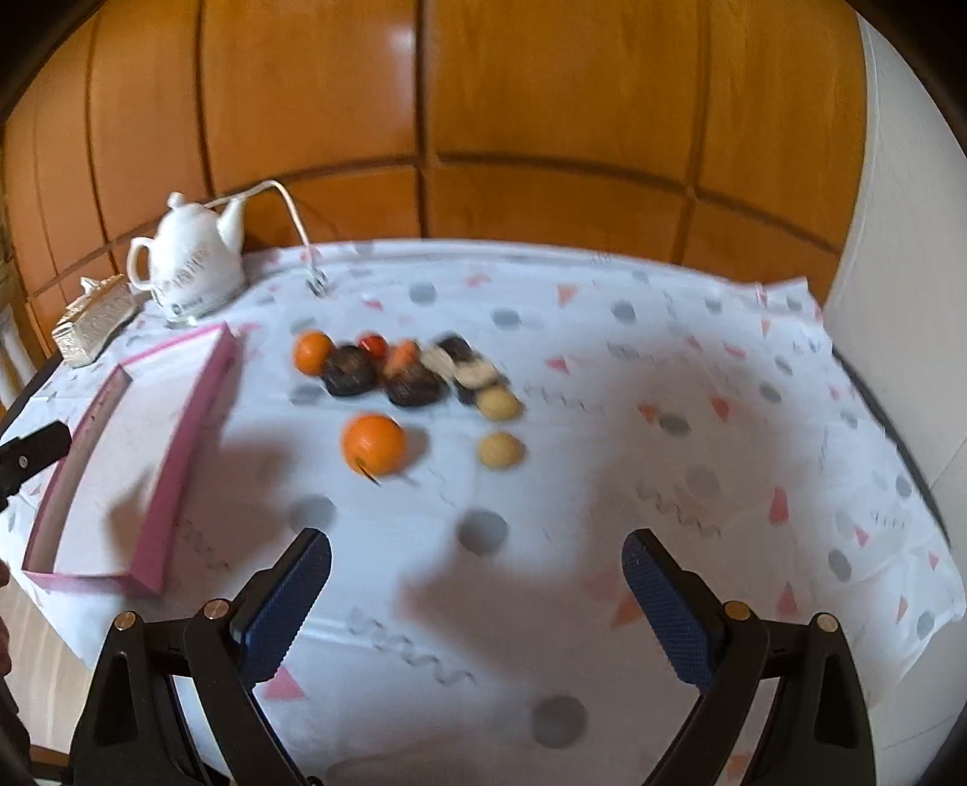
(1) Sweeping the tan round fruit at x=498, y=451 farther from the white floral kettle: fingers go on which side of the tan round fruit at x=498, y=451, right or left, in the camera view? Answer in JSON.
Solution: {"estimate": "left"}
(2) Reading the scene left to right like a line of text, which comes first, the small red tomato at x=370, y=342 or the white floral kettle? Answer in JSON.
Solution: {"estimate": "the white floral kettle"}
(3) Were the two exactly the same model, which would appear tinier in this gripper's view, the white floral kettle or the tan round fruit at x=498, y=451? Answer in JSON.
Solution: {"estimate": "the white floral kettle"}
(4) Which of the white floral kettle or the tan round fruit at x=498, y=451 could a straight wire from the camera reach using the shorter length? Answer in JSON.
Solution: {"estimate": "the tan round fruit"}
